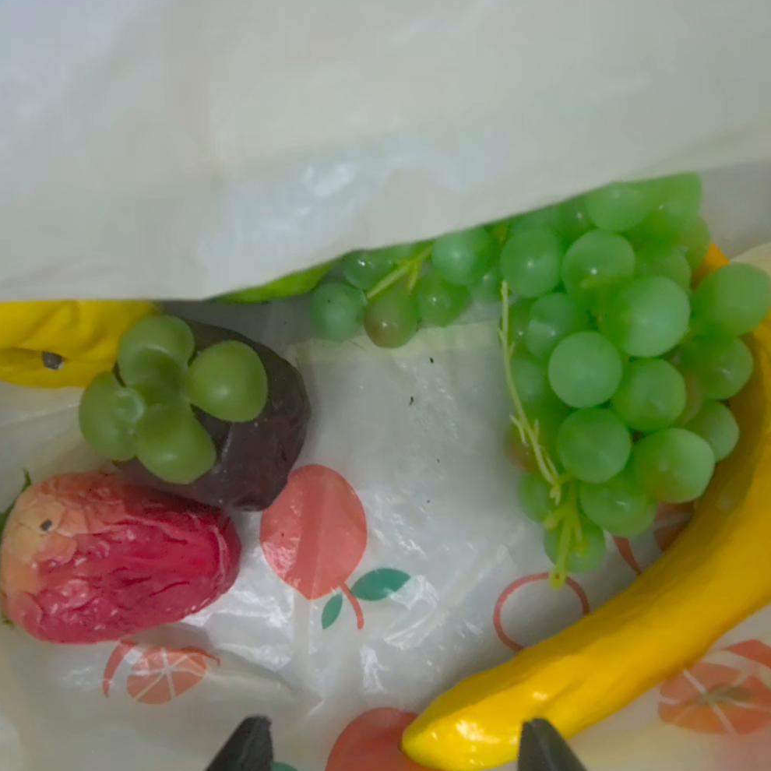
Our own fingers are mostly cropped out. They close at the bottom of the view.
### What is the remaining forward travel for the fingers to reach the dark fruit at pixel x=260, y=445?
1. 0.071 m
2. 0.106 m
1

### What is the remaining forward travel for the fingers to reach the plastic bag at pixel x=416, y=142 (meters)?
0.024 m

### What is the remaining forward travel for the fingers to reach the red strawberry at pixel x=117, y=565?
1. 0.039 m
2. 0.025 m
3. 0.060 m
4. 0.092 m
3

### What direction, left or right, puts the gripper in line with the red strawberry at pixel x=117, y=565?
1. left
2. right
1

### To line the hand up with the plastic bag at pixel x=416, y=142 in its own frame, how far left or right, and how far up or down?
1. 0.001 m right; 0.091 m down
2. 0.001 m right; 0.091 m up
2

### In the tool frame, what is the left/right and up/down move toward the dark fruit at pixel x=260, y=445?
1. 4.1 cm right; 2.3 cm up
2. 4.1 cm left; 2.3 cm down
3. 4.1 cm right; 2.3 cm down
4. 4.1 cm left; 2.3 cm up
4

